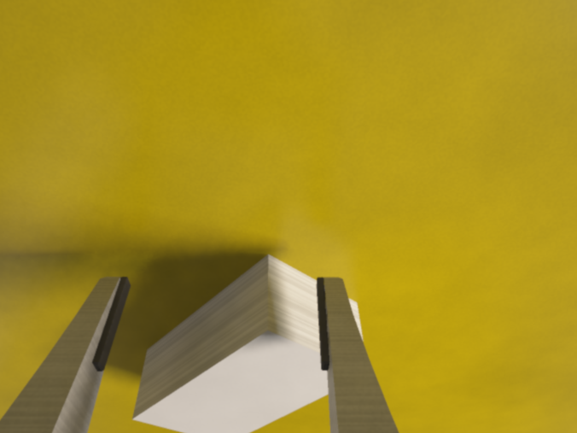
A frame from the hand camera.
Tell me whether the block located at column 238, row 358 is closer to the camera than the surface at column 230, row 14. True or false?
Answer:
false
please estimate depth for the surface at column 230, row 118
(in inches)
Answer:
Approximately 4.4 inches.
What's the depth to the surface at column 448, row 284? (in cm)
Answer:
Roughly 16.3 centimetres from the viewpoint.
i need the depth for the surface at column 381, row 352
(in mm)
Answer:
196 millimetres, roughly.
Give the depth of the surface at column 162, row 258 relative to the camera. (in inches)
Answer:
Around 5.8 inches.
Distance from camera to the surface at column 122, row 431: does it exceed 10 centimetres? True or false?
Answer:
true
